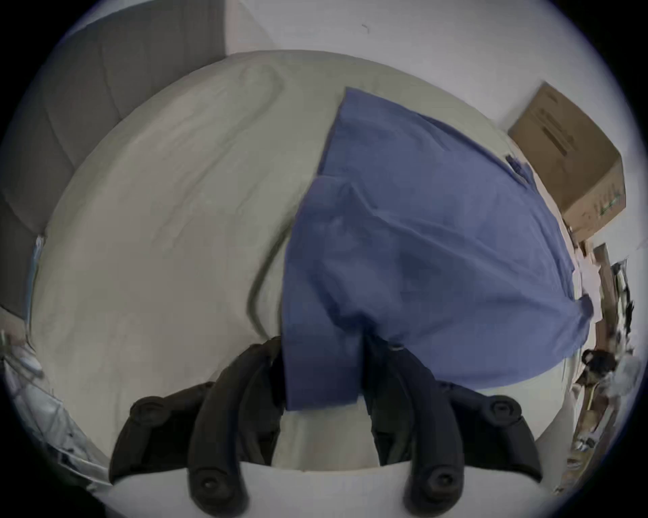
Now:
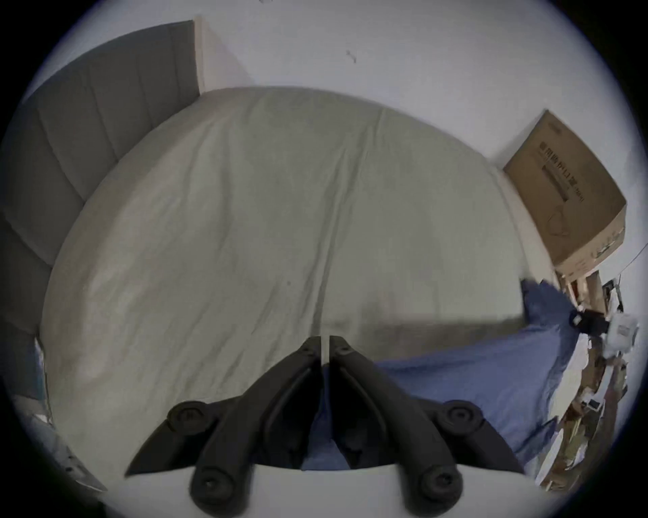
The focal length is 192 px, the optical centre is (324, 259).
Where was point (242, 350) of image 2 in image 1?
[297, 127]
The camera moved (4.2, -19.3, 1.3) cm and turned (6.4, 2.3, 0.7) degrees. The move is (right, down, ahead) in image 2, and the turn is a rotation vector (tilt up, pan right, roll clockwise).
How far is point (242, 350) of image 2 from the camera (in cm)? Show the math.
Match in image 1: (297, 127)
Lens distortion: too large to triangulate
Depth by eye: about 15.5 cm
